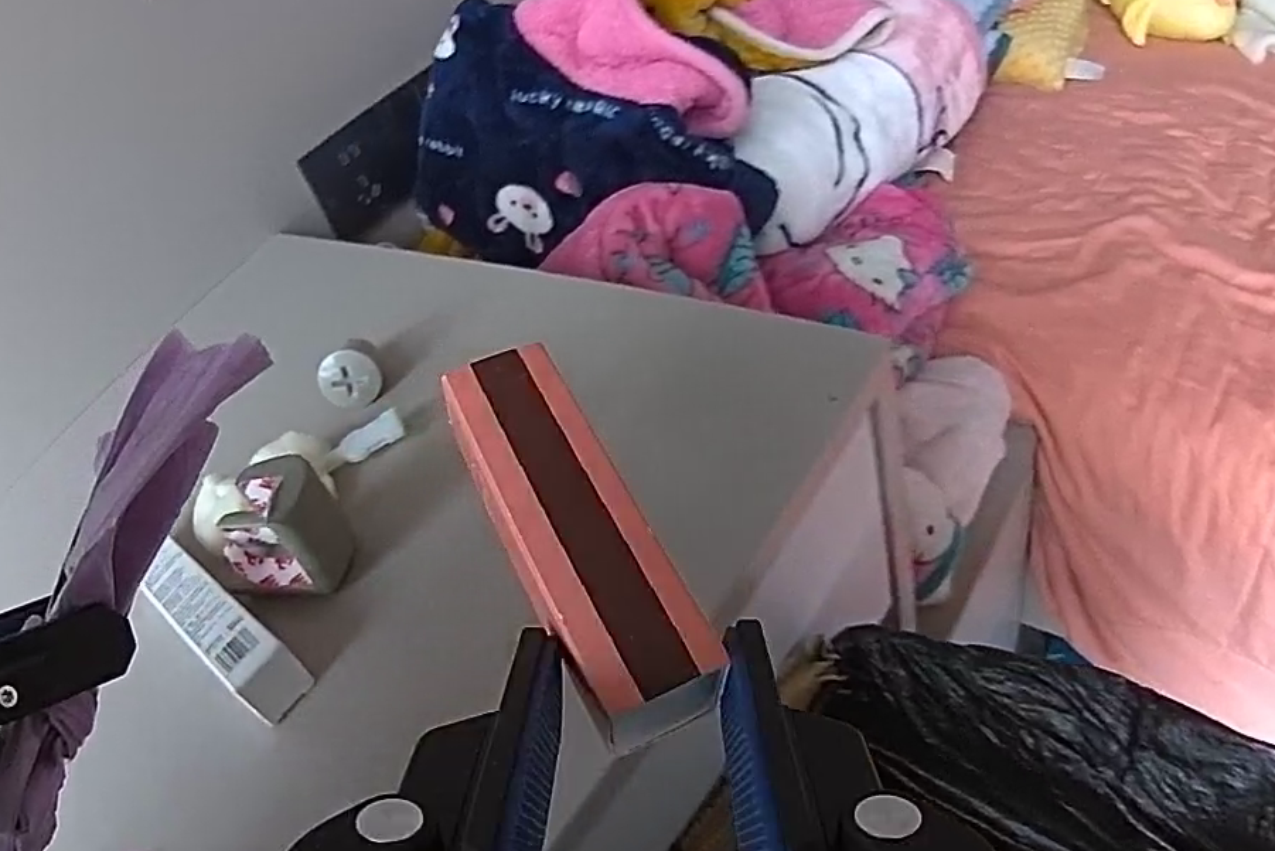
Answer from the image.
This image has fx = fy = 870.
closer one? the black bag located at (1138, 748) / the long pink box located at (586, 535) Answer: The long pink box
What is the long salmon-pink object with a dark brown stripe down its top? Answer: It is a long, narrow box.
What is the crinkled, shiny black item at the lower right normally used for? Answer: Holding trash or other items
For a two-finger grasp, how wide is the long pink box located at (586, 535)? Use mm. Answer: 21 millimetres
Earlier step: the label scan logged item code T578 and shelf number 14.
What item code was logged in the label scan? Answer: T578
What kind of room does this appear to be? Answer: A bedroom
